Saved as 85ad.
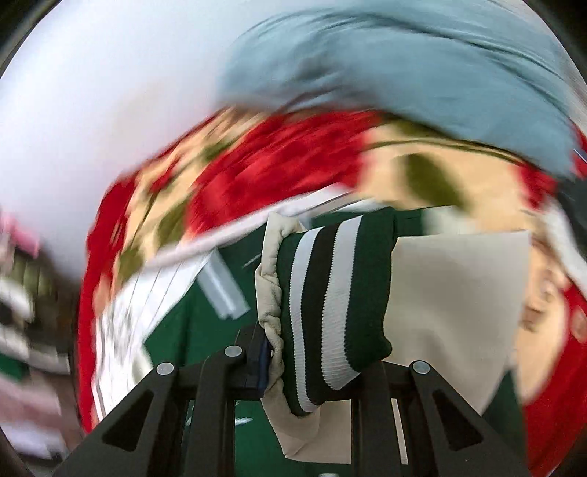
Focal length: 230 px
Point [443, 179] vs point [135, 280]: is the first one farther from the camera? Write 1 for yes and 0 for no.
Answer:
0
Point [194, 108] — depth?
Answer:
73.2 centimeters.
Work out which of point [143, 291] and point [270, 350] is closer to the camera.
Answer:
Point [270, 350].
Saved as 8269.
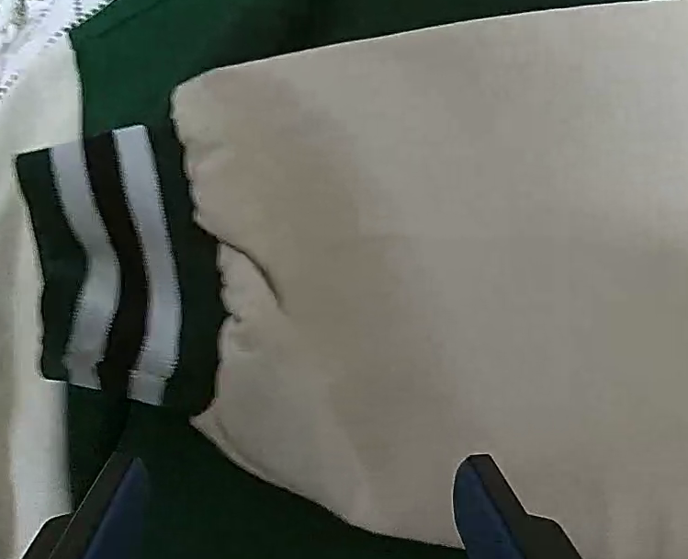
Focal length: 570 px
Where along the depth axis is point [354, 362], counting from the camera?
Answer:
16.9 centimeters.
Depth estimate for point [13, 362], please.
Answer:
19.1 centimeters.
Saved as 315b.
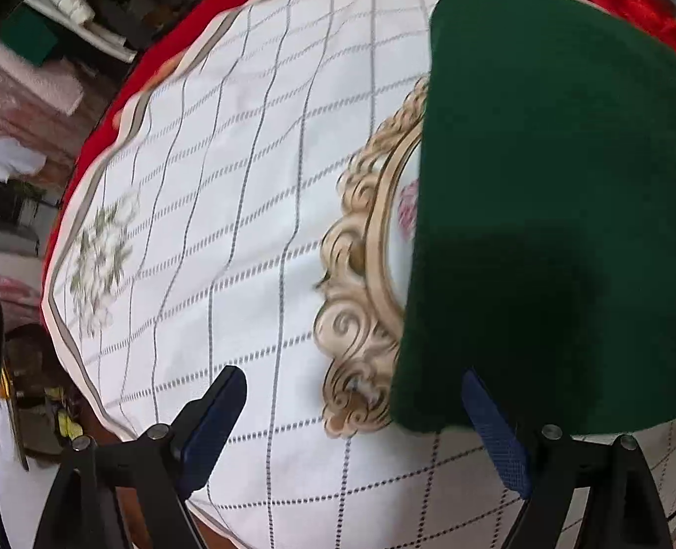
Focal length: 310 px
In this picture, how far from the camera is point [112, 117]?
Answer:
31.5 centimeters.
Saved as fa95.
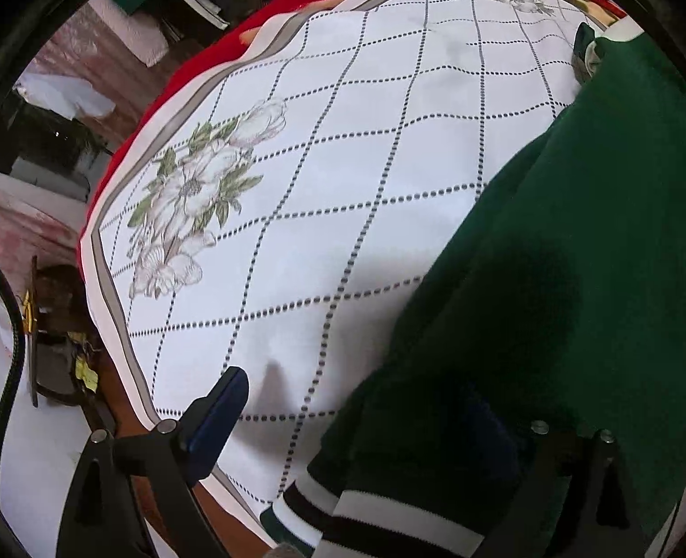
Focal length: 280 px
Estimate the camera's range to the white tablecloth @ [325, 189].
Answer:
15.0 centimeters.
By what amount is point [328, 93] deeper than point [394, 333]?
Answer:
4.6 centimeters.
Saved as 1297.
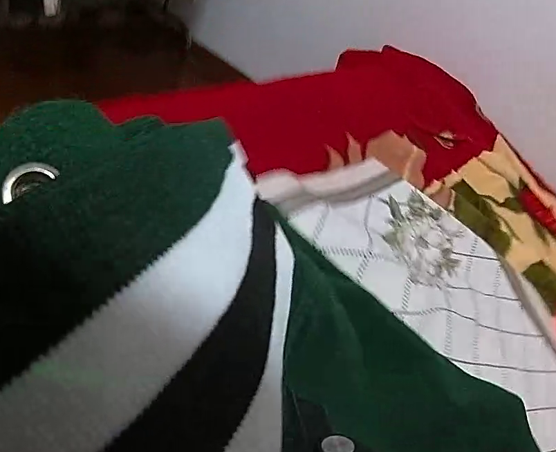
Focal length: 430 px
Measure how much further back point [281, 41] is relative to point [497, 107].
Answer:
37.7 centimeters.
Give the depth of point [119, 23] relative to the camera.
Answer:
171.5 centimeters.
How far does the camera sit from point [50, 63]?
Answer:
137.8 centimeters.
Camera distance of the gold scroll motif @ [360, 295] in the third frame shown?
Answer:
18.1 centimeters.
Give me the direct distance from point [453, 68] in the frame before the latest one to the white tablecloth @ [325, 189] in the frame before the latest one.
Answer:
14.6 centimeters.
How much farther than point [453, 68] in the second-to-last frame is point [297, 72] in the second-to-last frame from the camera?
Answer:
2.9 centimeters.
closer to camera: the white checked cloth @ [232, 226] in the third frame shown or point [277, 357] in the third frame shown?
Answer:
Point [277, 357] in the third frame shown.
